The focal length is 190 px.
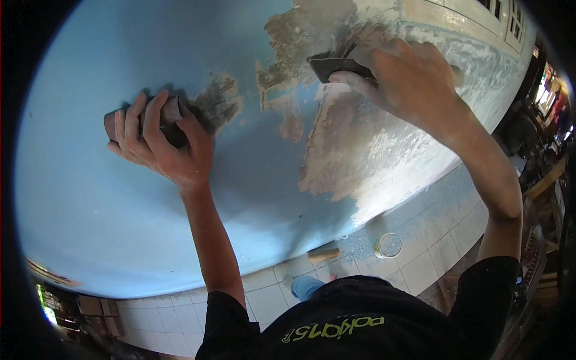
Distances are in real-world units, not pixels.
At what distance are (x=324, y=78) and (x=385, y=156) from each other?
1.121 ft

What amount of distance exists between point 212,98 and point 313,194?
367mm

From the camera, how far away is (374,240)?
1286 mm

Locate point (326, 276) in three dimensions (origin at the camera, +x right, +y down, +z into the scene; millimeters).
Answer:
(216, 696, 1253)

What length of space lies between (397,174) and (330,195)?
322mm

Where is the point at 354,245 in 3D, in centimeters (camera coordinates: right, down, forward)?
(43.0, 46.8, 131.3)

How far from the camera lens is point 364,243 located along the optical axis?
1290 millimetres

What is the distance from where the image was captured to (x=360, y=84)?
16.8 cm

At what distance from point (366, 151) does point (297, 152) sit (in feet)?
0.621

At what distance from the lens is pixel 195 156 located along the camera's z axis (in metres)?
0.179

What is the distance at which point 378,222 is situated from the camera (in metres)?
1.372

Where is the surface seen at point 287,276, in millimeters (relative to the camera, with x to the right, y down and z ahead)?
(-76, 696, 1264)

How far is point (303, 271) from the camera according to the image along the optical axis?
1.267m

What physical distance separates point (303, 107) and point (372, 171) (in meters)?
0.365

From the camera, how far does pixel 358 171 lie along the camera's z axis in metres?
0.487

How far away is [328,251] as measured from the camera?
130.5cm

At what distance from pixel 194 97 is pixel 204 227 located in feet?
0.599

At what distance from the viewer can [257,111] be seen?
0.695ft
